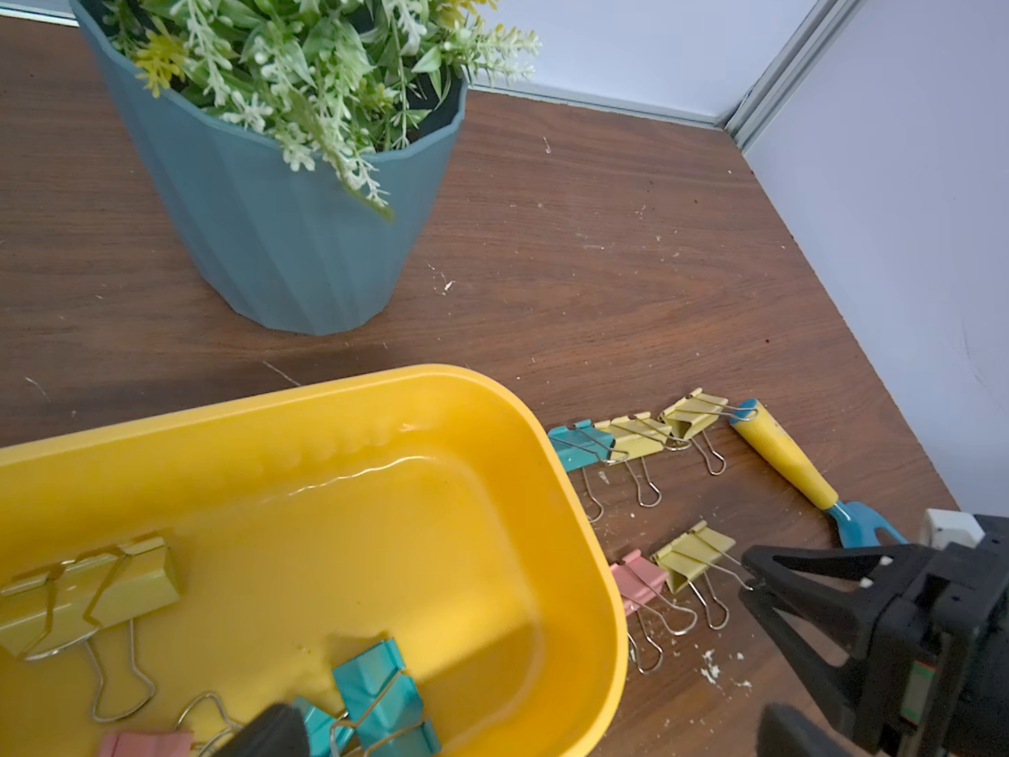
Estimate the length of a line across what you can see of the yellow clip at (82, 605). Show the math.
Actual span ≈ 2.9 cm
Opposite edges: (68, 562), (92, 634)
Apparent span = √((92 - 68)² + (634 - 562)²) = 76 px
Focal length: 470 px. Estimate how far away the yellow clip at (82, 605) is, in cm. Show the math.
Depth = focal length · actual span / apparent span = 470 · 2.9 / 76 = 17.9 cm
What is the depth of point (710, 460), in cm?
35.2
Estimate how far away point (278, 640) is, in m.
0.20
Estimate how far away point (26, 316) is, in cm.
21.7
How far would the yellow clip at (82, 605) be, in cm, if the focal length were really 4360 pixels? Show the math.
Depth = focal length · actual span / apparent span = 4360 · 2.9 / 76 = 166.4 cm
